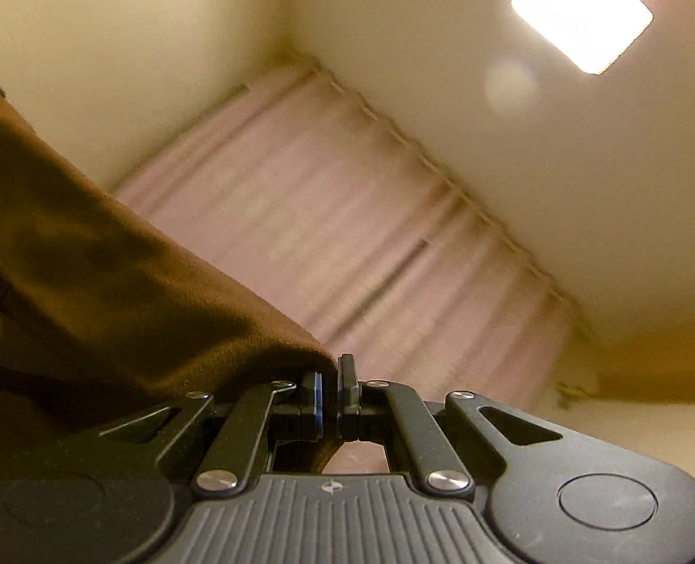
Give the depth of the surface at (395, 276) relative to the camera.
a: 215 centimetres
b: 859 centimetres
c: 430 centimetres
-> a: 215 centimetres
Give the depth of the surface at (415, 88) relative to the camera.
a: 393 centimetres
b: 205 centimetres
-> b: 205 centimetres
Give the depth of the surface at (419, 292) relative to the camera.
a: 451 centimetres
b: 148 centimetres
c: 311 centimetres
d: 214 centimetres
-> d: 214 centimetres
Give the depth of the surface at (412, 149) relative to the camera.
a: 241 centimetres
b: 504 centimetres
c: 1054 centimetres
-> a: 241 centimetres
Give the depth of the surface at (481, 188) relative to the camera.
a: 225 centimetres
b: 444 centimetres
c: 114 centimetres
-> a: 225 centimetres
